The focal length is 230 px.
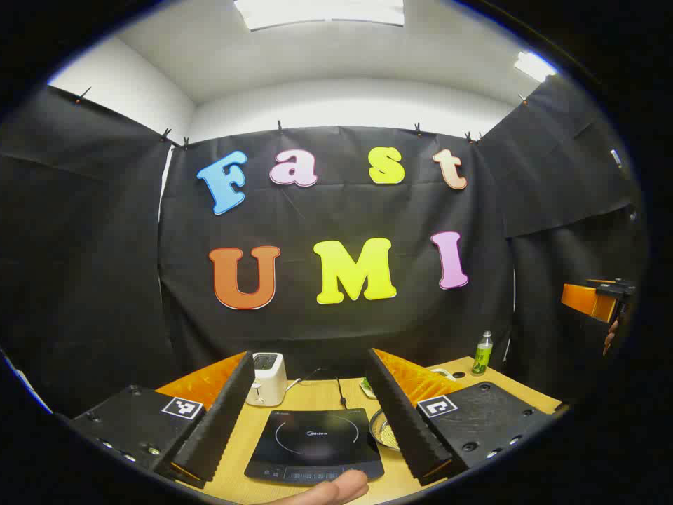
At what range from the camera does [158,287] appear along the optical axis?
72.1 centimetres

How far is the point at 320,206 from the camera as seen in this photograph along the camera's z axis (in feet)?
3.146

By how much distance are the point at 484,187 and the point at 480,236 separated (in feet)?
1.152

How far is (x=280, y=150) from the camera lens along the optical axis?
3.194 ft

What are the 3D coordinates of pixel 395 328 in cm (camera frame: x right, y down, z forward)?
(25.9, 36.9, 89.7)

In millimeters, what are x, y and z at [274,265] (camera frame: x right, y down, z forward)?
(-252, 60, 887)

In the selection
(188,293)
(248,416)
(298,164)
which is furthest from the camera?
(298,164)

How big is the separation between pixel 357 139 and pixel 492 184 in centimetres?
82.9

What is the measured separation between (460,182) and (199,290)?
1431mm

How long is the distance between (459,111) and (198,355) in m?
2.545

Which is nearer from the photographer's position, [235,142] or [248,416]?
[248,416]

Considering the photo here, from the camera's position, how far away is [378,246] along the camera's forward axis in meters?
0.953

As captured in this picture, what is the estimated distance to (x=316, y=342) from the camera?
0.855 metres

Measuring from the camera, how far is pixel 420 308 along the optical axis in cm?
90.7

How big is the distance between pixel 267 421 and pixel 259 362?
25.2 cm

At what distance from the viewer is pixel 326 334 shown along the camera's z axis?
871mm

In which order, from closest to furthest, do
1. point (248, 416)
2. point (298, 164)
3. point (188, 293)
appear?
point (248, 416) → point (188, 293) → point (298, 164)

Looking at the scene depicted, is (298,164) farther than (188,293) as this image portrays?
Yes

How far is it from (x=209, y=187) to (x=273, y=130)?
0.471 meters

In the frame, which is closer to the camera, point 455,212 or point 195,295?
point 195,295

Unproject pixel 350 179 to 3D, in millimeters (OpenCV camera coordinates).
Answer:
(70, -390, 1003)

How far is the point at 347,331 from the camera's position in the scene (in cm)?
88.2

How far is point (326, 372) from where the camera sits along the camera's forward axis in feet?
2.729
